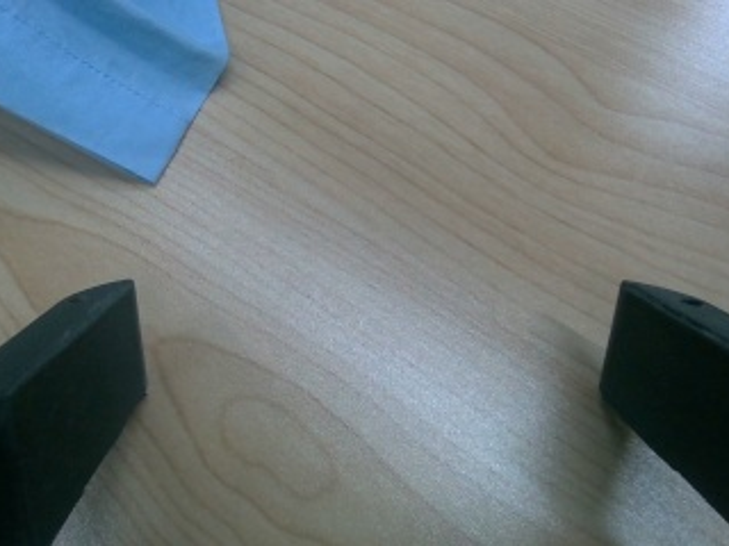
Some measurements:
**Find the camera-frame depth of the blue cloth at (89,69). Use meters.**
About 0.121 meters from the camera.

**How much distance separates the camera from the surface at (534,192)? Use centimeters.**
I'd say 12.3 centimeters.

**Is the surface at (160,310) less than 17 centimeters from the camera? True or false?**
True.

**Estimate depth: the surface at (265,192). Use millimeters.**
Close to 119 millimeters.

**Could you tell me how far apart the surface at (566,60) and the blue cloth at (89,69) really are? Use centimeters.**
Roughly 13.0 centimeters.

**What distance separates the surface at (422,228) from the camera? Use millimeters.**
Close to 117 millimeters.

